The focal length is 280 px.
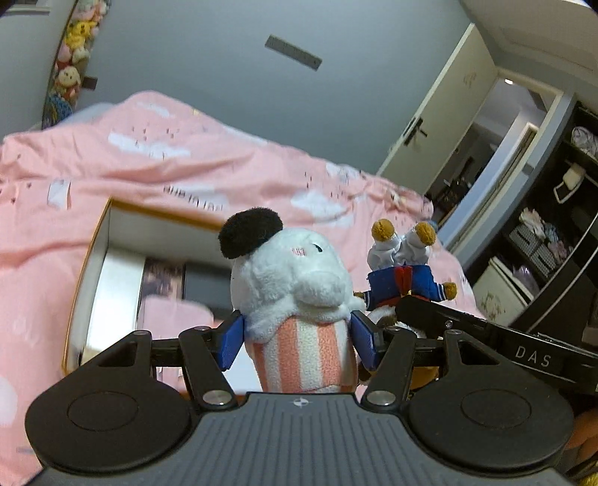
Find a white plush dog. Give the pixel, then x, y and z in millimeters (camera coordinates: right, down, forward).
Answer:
(295, 288), at (-2, 18, 127)

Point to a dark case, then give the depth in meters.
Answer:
(205,288), 0.362 meters

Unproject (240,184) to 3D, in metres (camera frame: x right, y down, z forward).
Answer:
(-0.137, -0.145, 0.611)

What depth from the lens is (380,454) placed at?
0.043 m

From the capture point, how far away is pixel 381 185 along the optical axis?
1205 mm

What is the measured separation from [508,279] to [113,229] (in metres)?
2.273

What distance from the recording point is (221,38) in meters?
1.391

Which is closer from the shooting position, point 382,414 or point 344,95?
point 382,414

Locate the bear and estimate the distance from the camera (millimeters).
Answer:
(404, 272), 176 millimeters

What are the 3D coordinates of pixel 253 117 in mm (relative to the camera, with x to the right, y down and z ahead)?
(-334, -938, 1813)

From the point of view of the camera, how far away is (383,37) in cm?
159.0

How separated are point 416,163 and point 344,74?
37.27 inches

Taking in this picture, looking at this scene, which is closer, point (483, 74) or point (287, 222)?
point (287, 222)

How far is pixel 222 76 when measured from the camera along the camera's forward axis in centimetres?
157.2

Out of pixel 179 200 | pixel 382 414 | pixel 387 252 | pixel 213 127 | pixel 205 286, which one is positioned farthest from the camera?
pixel 213 127

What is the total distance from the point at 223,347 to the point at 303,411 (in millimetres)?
52

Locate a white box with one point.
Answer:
(115, 299)

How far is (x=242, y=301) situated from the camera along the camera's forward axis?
13.6cm

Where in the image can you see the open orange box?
[93,283]

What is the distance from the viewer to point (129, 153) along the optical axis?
493 millimetres

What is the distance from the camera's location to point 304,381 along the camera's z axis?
0.366 ft

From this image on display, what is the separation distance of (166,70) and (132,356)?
6.586 feet
